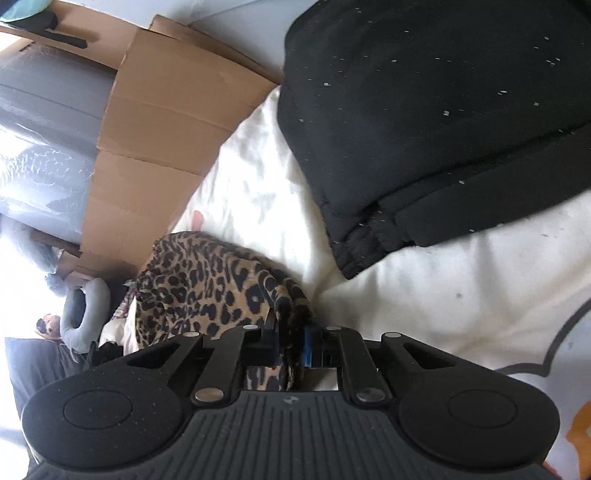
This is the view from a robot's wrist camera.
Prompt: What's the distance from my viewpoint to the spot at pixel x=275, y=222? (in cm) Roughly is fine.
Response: 22 centimetres

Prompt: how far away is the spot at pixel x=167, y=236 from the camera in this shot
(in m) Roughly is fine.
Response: 0.39 metres

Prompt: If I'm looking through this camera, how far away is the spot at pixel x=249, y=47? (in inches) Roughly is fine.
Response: 11 inches

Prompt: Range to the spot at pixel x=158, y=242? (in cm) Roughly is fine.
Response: 42 centimetres

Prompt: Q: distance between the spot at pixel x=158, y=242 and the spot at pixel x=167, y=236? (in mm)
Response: 38 millimetres

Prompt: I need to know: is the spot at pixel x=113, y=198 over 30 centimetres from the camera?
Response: yes

